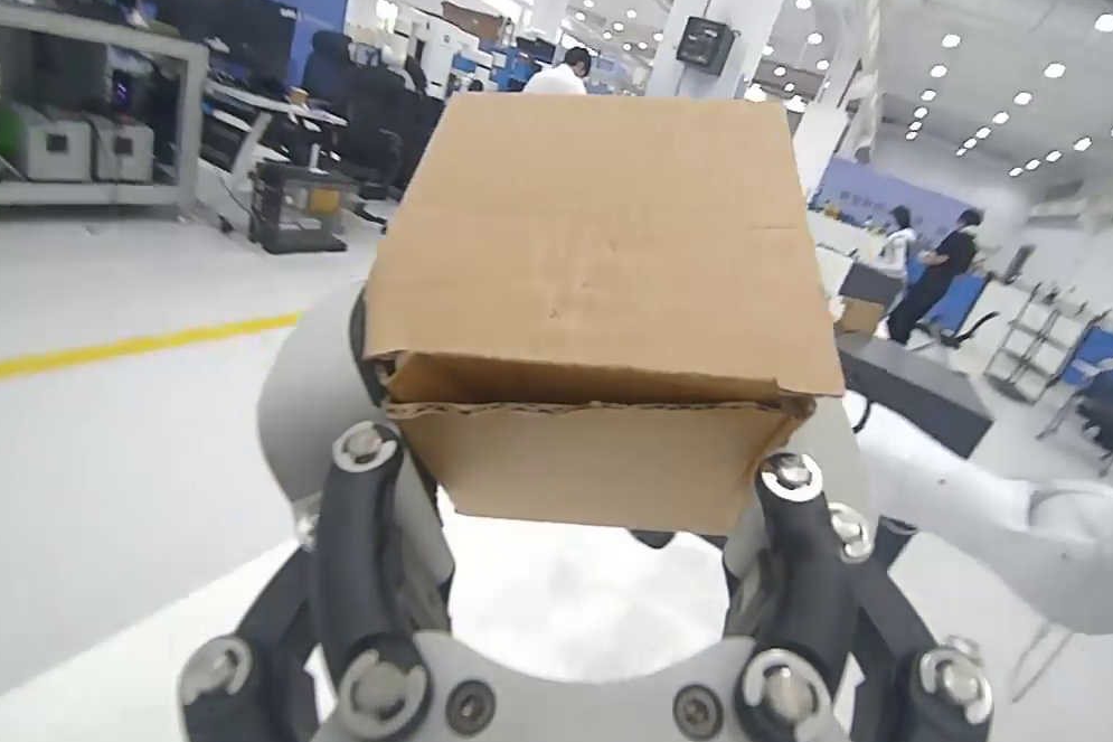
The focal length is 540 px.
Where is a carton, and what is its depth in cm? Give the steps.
Position in the image: (601, 273)
Edges: (364, 308), (832, 319)
Size in the image = √((832 − 364)² + (319 − 308)²) = 468 px
Physical size ≈ 7.8 cm
Depth = focal length × physical size / size in the image = 540 × 7.8 / 468 = 9.0 cm
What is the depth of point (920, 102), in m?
7.331
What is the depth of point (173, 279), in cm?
223.3
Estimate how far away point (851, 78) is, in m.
7.283
